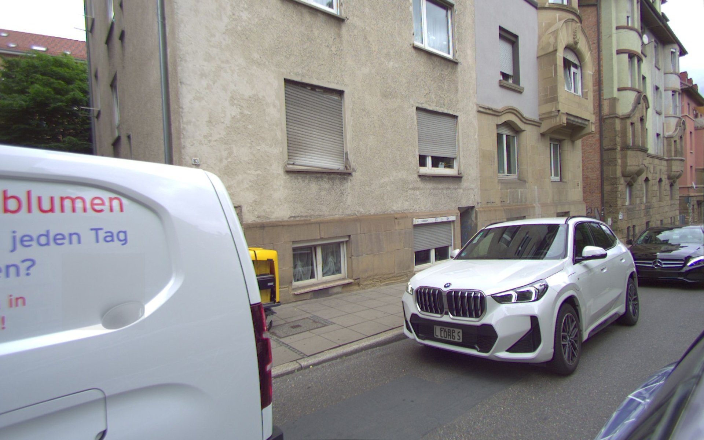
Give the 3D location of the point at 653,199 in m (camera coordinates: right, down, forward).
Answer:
(20.71, -1.08, 24.57)

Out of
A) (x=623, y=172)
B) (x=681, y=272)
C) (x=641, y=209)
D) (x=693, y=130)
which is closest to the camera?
(x=681, y=272)

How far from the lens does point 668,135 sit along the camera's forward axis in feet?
90.5

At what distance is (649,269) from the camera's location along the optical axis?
836 cm

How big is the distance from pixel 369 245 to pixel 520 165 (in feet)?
27.0

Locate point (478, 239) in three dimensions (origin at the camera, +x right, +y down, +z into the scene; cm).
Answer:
(196, 35, 544)

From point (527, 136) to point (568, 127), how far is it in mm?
3697

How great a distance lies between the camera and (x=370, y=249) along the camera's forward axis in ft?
26.6

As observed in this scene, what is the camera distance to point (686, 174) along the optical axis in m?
34.3

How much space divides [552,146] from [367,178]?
32.9 feet

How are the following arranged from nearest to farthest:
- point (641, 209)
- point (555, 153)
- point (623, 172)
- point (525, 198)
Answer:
point (525, 198) < point (555, 153) < point (623, 172) < point (641, 209)

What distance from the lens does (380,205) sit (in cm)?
847

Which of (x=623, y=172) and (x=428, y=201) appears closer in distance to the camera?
(x=428, y=201)

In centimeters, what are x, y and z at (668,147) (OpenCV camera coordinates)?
(2430, -500, 2755)

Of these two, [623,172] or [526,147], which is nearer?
[526,147]

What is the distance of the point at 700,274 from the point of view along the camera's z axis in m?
7.98

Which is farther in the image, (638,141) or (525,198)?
(638,141)

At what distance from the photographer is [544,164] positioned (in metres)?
14.0

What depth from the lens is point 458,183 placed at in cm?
1038

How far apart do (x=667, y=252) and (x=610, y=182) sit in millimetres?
14210

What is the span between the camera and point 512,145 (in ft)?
44.8

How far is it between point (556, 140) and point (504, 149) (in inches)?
173

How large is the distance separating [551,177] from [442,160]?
5925 millimetres
